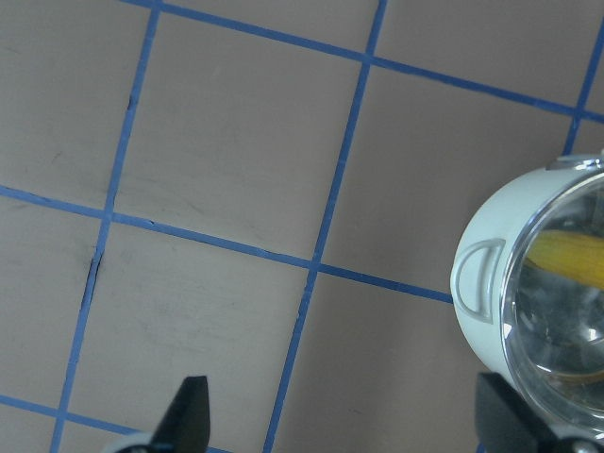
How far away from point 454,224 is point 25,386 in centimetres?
52.3

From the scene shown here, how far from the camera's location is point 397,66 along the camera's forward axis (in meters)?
0.481

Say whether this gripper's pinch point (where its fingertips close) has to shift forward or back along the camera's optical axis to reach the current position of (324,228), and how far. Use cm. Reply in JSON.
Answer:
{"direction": "forward", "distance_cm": 32.9}

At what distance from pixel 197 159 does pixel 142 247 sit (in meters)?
0.116

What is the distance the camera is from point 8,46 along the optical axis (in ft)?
1.573

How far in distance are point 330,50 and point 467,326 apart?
32.3 cm

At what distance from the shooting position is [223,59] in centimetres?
48.1

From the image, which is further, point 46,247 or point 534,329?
point 46,247

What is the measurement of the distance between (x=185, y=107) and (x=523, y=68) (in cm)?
37.6

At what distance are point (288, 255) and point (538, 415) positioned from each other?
15.10 inches

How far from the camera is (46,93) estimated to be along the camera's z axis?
482mm

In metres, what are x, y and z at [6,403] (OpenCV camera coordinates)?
(-0.345, 0.205, 0.499)

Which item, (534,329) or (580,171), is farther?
(534,329)

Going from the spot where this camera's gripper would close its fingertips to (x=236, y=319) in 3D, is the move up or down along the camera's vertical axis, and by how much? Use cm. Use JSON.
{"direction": "down", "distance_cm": 4.8}

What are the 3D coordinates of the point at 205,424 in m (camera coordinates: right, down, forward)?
(-0.033, 0.064, 0.141)

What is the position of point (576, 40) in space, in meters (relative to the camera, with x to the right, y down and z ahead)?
(0.298, -0.205, 0.479)

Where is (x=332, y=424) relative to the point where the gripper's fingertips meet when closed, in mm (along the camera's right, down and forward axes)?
(19, 169, 340)

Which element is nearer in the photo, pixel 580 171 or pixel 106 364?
pixel 580 171

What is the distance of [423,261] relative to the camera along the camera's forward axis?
0.491 meters

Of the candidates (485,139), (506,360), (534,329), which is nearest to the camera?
(506,360)

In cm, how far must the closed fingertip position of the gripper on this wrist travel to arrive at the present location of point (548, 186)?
30.1

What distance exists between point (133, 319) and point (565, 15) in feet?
1.930

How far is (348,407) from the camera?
0.499m

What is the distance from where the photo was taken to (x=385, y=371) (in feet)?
1.631

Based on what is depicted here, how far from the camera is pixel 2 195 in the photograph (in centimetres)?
48.8

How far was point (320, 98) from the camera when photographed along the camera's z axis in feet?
1.583

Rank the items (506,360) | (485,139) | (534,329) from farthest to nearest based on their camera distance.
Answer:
(485,139) > (534,329) > (506,360)
